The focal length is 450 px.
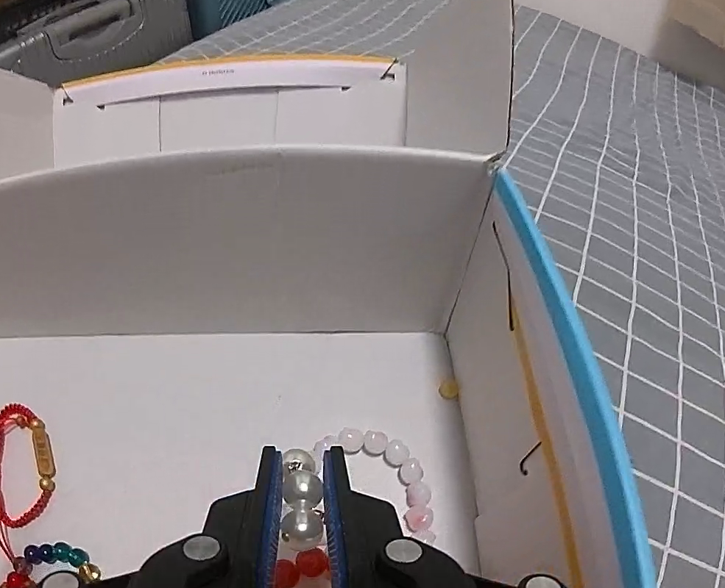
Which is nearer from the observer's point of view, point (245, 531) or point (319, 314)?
point (245, 531)

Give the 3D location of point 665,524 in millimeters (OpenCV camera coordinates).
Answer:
(180, 122, 192)

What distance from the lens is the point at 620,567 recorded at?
8.7 centimetres

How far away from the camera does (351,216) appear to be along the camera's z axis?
0.673ft

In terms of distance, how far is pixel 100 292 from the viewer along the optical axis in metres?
0.223

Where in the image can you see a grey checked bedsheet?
(700, 284)

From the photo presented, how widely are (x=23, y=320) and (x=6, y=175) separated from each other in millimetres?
151

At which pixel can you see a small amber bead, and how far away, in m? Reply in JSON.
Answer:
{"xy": [450, 389], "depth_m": 0.242}

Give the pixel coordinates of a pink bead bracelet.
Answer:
[398,461]

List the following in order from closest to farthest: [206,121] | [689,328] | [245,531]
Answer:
[245,531] < [689,328] < [206,121]

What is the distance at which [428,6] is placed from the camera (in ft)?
2.835

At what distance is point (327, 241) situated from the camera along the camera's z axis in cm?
21.5

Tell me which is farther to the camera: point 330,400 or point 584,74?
point 584,74

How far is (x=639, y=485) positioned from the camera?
209 mm

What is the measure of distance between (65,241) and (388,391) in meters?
0.189

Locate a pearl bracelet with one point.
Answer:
[304, 497]

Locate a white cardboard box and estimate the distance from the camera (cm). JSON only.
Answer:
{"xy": [185, 240], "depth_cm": 20.5}

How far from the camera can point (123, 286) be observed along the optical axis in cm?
22.2

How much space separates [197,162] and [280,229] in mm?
50

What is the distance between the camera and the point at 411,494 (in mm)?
202

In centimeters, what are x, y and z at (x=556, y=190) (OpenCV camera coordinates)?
(19.9, -10.9, 42.5)

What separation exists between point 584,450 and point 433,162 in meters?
0.127
